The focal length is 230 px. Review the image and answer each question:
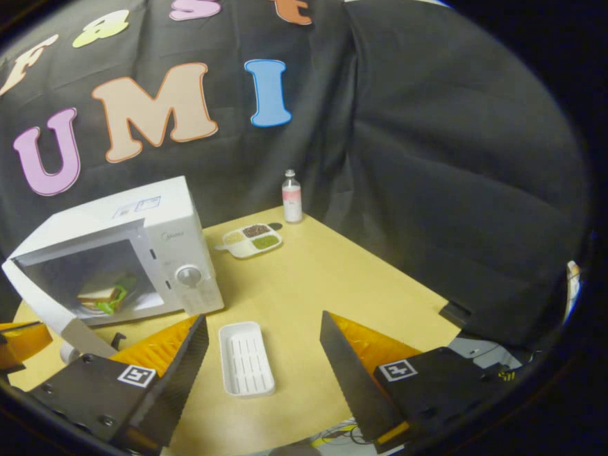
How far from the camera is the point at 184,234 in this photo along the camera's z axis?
292mm

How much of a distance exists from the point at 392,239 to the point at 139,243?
3.244 ft

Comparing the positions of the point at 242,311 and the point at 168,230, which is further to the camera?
the point at 242,311

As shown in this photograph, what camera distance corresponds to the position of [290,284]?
0.484 m

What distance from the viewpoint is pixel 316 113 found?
74.7 centimetres

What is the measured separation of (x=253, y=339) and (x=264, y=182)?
60.1 centimetres

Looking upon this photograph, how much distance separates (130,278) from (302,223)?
21.25 inches

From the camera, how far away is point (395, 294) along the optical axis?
1.447 feet

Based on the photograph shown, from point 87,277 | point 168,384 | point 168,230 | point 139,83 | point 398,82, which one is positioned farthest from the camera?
point 398,82

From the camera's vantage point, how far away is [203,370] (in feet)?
0.880

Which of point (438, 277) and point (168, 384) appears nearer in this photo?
point (168, 384)

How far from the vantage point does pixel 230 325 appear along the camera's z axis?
338 millimetres

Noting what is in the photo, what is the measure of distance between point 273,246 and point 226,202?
0.270 meters

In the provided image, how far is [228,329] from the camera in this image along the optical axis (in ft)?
1.109

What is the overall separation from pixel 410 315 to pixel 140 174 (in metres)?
0.818

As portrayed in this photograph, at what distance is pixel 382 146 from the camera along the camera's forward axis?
2.752ft

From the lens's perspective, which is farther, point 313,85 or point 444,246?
point 444,246

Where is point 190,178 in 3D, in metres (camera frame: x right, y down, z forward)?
(-0.352, -0.180, 0.619)

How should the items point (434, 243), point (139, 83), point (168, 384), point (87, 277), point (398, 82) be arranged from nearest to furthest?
point (168, 384) → point (87, 277) → point (139, 83) → point (398, 82) → point (434, 243)

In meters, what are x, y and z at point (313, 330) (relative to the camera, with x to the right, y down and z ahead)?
(0.026, 0.211, 0.370)

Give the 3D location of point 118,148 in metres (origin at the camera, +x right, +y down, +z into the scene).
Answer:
(-0.524, -0.271, 0.436)

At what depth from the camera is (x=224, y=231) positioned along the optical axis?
2.297ft

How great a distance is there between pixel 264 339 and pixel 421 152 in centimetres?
85.5
